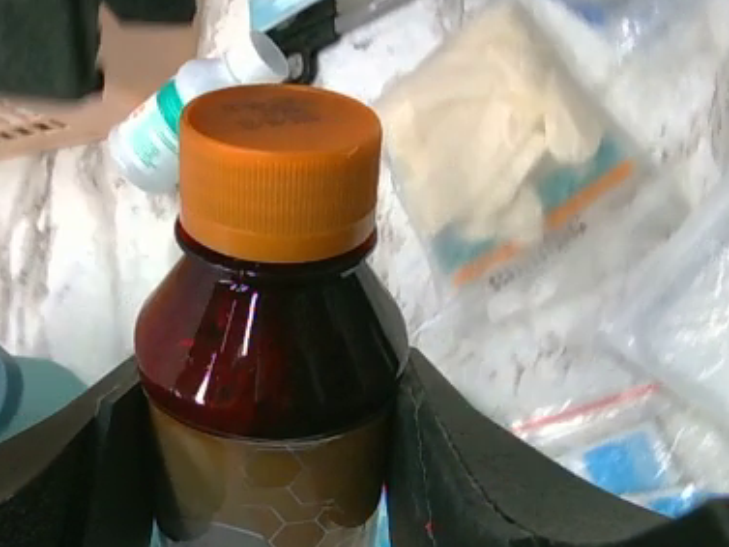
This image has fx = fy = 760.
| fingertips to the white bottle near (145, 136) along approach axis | 22cm |
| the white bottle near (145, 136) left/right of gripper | left |
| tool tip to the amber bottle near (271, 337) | 4cm |
